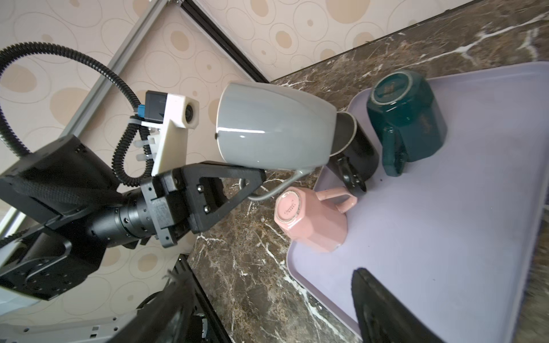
Using depth, how far is the point at (479, 203) from the point at (292, 96) (centimeters)?

25.1 cm

distance from camera to the point at (479, 203) (centimeters)?

22.6 cm

Between the point at (295, 283) and the point at (280, 56), which is at greater depth?

the point at (280, 56)

Work out which of the point at (292, 96) and the point at (78, 127) is closer to the camera.

the point at (292, 96)

Estimate the distance that separates the point at (379, 242) and the point at (295, 283). Measure in centimeters.

16.4 cm

